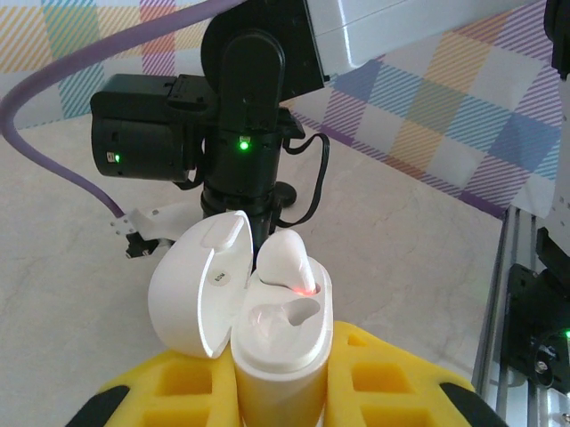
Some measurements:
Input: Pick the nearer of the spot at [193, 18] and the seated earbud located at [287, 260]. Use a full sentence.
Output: Between the spot at [193, 18] and the seated earbud located at [287, 260], the lens is nearest to the seated earbud located at [287, 260].
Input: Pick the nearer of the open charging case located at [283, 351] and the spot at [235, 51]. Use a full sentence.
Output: Between the open charging case located at [283, 351] and the spot at [235, 51], the lens is nearest to the open charging case located at [283, 351].
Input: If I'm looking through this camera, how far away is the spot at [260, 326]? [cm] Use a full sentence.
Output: The range from the camera to the spot at [260, 326] is 7.3 cm.
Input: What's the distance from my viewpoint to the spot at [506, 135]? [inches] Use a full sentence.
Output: Looking through the camera, the spot at [506, 135] is about 25.8 in away.
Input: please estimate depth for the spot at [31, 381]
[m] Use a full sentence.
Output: The spot at [31, 381] has a depth from the camera of 0.279 m.
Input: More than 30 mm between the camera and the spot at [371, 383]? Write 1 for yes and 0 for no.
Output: 1
